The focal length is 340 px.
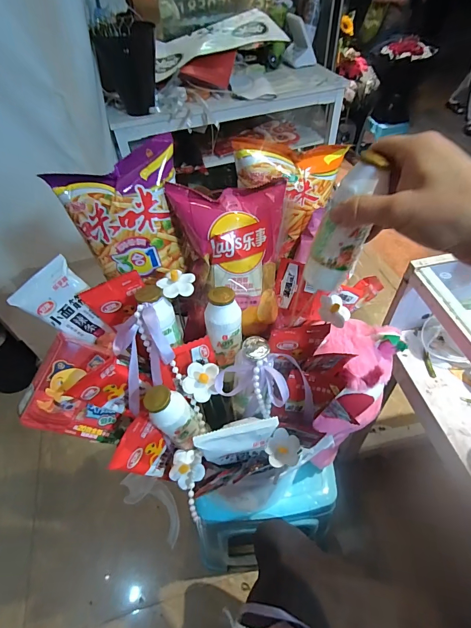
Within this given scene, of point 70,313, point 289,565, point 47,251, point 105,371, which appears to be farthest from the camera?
point 47,251

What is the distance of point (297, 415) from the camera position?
1.238 feet

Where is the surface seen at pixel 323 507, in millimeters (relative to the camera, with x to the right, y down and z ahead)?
(165, 362, 641)

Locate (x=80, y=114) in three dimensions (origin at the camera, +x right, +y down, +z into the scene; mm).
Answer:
(-373, -479, 824)

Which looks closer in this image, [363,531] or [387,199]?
[387,199]

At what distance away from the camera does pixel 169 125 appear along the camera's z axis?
1046 millimetres

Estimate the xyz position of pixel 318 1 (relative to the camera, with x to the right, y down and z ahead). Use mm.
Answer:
(308, -1162, 1274)

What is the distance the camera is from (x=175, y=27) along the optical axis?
1.374 meters

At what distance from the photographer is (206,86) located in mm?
1095

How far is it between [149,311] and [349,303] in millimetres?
258

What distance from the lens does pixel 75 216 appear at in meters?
0.357

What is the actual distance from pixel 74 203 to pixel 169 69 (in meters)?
0.987

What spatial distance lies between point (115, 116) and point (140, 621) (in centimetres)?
141.4

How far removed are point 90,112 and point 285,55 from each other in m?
0.811

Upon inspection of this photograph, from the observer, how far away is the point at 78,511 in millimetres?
1016

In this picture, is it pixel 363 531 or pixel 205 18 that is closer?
pixel 363 531

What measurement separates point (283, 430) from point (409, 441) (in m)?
0.861

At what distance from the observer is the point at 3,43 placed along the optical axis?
0.650 metres

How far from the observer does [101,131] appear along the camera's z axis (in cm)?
94.4

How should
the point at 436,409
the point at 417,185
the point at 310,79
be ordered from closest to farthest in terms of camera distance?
1. the point at 417,185
2. the point at 436,409
3. the point at 310,79

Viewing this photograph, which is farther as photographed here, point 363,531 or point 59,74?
point 363,531

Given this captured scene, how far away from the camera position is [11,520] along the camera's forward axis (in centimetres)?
102.2

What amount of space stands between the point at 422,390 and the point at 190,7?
1619 mm
